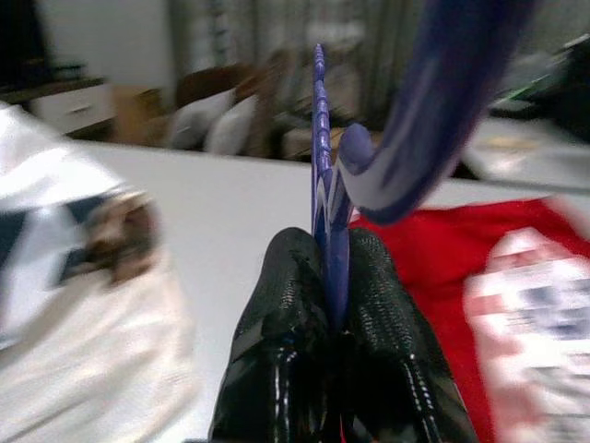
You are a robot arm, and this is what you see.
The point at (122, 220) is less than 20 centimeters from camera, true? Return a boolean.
false

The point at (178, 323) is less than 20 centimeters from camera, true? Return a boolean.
false

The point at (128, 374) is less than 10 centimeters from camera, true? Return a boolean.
false

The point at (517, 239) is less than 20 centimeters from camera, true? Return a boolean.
false

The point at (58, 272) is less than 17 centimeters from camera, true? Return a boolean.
false

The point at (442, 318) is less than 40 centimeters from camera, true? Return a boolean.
true

